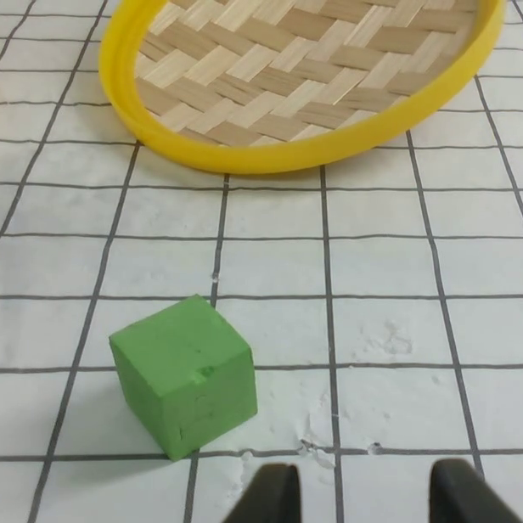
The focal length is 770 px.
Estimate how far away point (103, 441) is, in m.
0.265
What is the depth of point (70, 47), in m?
0.487
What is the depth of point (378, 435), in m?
0.269
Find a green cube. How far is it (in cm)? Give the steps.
Position in the image: (182, 353)
Edges: (153, 315), (222, 433)
Span in the image = √((222 - 153)² + (433 - 315)²) = 137 px
Actual span ≈ 4.7 cm
Depth = focal length × actual span / span in the image = 770 × 4.7 / 137 = 26.4 cm
